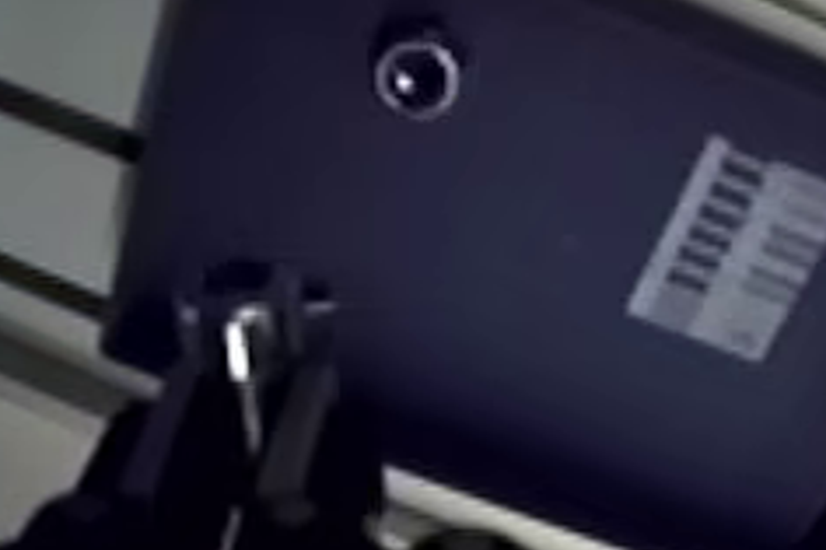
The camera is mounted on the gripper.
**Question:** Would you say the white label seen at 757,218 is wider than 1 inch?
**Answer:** yes

